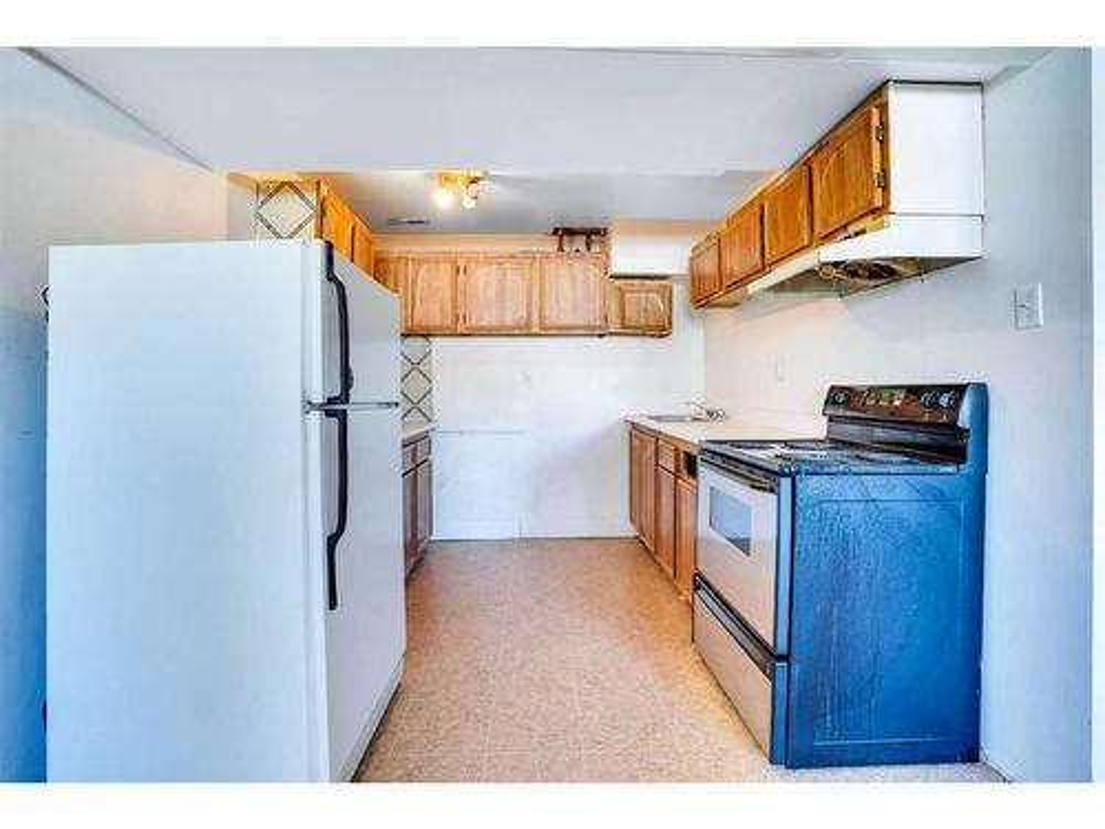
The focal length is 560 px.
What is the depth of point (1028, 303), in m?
1.467
